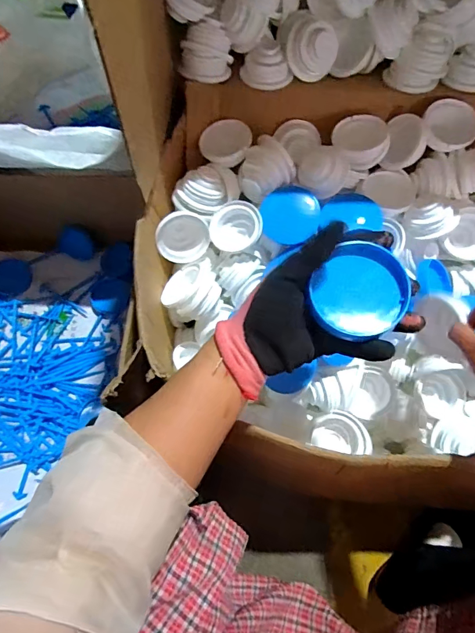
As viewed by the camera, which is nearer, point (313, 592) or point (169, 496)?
point (169, 496)

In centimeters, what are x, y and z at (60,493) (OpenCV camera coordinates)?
(-12.9, 12.9, 28.9)

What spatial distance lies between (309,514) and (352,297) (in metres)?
0.54

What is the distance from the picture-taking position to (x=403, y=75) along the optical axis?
0.55 metres

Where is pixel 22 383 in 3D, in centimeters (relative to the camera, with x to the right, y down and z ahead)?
(-41.2, 12.9, 76.4)

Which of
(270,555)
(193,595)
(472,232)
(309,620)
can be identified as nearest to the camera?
(193,595)

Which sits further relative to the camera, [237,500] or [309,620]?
[237,500]

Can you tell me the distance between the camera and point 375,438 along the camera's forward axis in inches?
21.95

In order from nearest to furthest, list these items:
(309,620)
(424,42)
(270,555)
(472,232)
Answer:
1. (309,620)
2. (424,42)
3. (472,232)
4. (270,555)

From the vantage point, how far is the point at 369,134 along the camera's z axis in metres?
0.54

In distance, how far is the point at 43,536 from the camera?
27.6 cm

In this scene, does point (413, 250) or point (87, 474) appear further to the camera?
point (413, 250)

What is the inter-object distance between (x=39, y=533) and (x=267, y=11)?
25.16 inches

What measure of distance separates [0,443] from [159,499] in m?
0.59

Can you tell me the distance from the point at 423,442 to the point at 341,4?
59.4 centimetres

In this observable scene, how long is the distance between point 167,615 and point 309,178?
0.52m

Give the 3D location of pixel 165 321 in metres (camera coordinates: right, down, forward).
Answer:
(-0.101, 0.007, 0.558)

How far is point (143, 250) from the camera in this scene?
0.50 metres

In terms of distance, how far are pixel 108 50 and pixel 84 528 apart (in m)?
0.38

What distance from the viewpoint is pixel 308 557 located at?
2.317 ft

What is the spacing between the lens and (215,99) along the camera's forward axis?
0.57 metres

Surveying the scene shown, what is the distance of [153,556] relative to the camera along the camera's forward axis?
0.969 ft

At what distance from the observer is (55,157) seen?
60.6 centimetres
